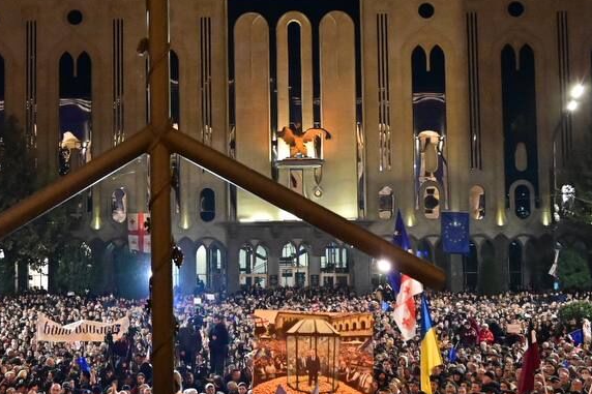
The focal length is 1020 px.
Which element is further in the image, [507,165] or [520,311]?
[507,165]

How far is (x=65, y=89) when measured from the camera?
186ft

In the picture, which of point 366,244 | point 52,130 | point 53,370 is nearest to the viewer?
point 366,244

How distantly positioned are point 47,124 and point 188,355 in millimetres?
35096

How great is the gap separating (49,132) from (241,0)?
42.7 feet

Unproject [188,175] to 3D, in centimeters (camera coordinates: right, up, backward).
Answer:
(-583, 119, -5554)

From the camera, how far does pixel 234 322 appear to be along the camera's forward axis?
2941 cm

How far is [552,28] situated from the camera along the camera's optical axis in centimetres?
5853

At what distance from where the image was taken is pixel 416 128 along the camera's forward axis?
5812 centimetres

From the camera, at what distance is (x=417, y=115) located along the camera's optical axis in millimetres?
58441

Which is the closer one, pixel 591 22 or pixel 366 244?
pixel 366 244

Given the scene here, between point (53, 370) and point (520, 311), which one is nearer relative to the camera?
point (53, 370)

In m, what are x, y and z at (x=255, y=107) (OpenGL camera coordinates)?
(-2.29, 5.00, -56.91)

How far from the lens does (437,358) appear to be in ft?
49.2

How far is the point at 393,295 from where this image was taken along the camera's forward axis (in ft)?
140

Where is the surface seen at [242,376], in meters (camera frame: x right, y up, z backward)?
(-0.95, -3.19, -18.21)

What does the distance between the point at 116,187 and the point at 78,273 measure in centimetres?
732

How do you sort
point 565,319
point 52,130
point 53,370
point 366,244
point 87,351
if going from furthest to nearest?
point 52,130 → point 565,319 → point 87,351 → point 53,370 → point 366,244

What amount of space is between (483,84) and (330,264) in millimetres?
13132

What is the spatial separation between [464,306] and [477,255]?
75.5 ft

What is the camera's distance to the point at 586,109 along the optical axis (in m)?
57.6

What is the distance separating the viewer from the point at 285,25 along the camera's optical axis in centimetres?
5732

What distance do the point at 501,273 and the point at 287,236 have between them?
11.5 m
